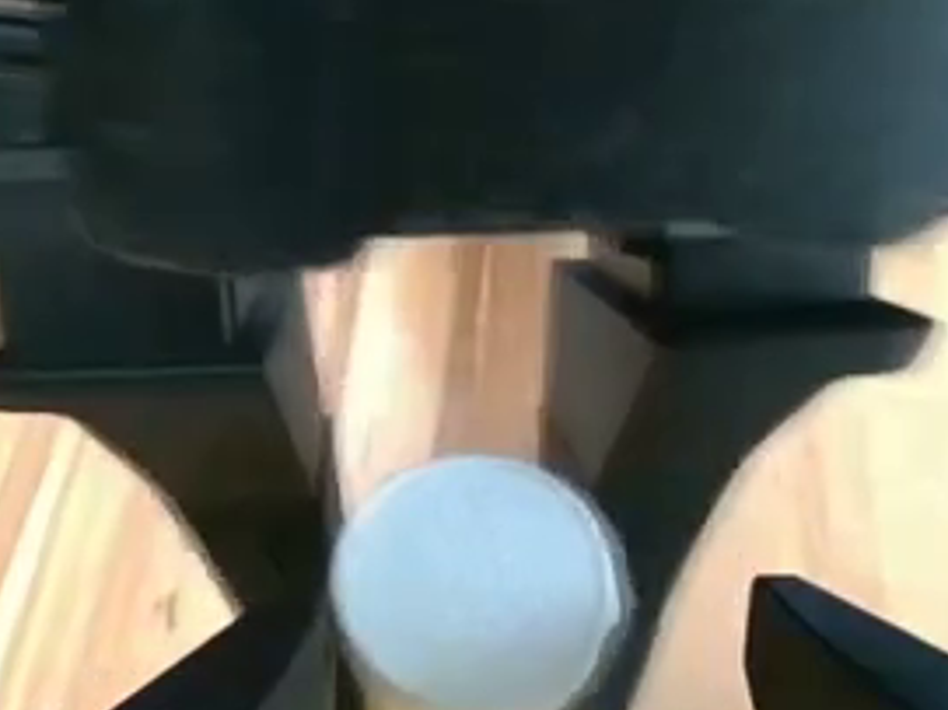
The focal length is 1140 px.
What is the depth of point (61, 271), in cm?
9.8
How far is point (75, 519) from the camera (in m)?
0.343
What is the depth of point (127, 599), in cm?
32.9
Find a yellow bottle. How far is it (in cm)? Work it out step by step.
Location: (480, 596)
Edges: (363, 675), (625, 615)
Size in pixels = √((625 − 363)² + (675 − 615)²) = 269 px
Real size ≈ 2.5 cm
Distance = focal length × real size ÷ size in pixels = 1140 × 2.5 ÷ 269 = 10.6 cm
